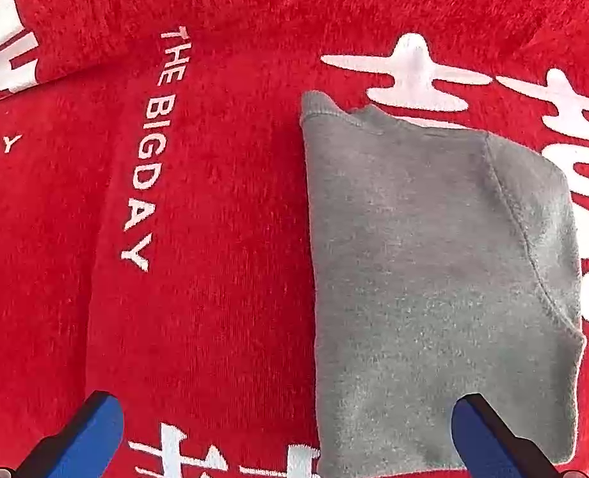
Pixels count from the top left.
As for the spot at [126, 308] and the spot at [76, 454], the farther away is the spot at [126, 308].
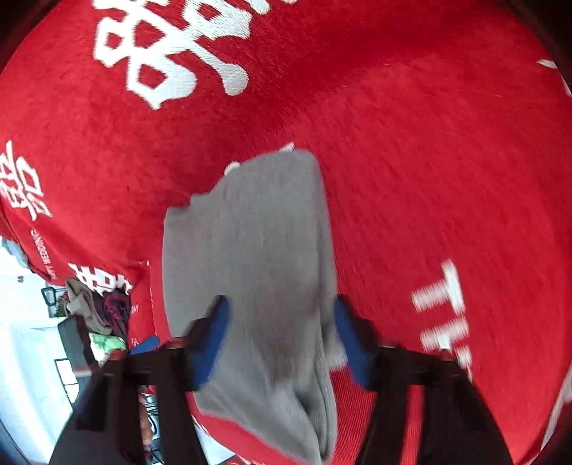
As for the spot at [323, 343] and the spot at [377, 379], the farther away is the spot at [323, 343].
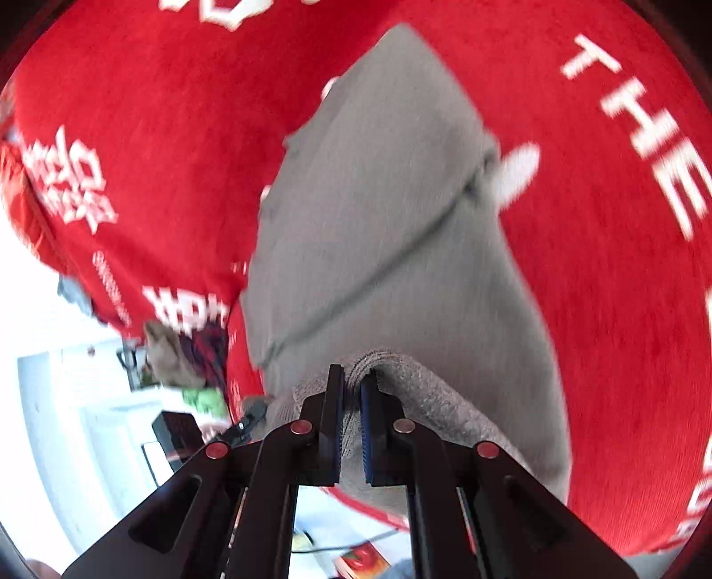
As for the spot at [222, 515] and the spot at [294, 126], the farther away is the spot at [294, 126].
